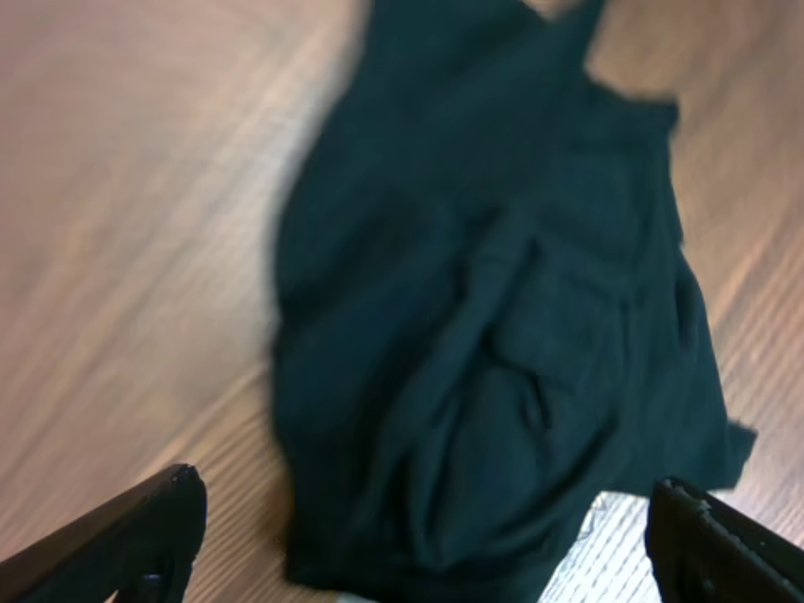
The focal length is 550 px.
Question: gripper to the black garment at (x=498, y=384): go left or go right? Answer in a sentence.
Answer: Relative to my fingers, the black garment at (x=498, y=384) is on my right.

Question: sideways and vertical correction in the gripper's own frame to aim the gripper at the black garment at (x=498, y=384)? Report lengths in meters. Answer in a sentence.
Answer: In gripper coordinates, pointing the fingers straight at the black garment at (x=498, y=384) calls for a shift of 0.033 meters to the right and 0.081 meters down.

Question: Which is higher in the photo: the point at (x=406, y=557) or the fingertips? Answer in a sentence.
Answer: In the photo, the fingertips appear higher than the point at (x=406, y=557).

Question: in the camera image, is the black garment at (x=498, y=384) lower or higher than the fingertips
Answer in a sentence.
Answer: In the camera image, the black garment at (x=498, y=384) appears higher than the fingertips.

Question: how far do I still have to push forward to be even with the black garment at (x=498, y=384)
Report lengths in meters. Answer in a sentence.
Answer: The approach depth from the fingertips to the black garment at (x=498, y=384) is about 0.151 meters.

